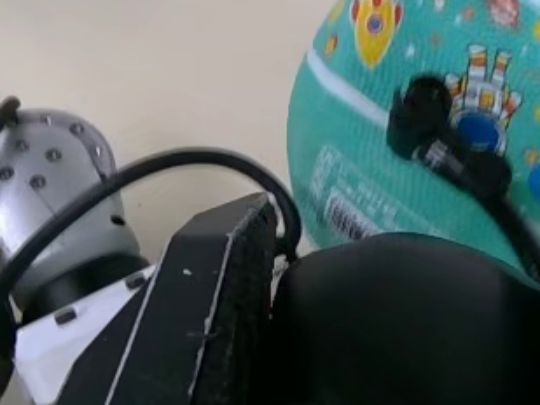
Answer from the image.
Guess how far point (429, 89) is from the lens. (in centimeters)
~20.9cm
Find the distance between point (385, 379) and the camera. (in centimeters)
~7.3cm
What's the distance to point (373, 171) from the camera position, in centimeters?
~23.4cm
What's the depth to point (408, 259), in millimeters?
~86mm
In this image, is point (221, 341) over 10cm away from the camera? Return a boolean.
False
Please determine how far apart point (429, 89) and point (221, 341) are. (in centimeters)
~15.8cm
